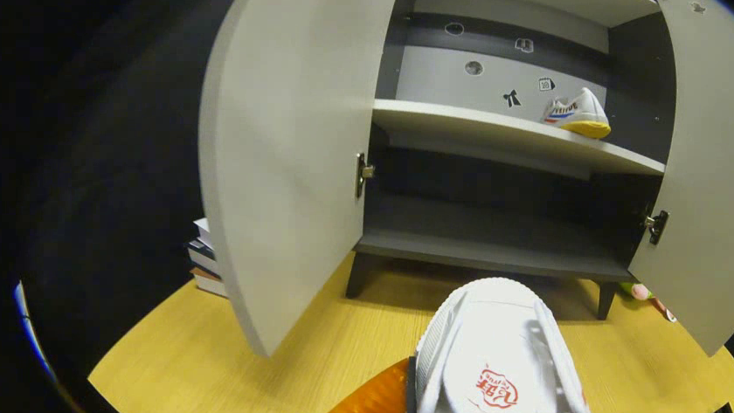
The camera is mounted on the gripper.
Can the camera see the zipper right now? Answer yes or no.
no
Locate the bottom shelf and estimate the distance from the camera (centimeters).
(488, 240), 38.0 cm
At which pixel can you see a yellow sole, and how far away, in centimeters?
(591, 131), 25.4 cm
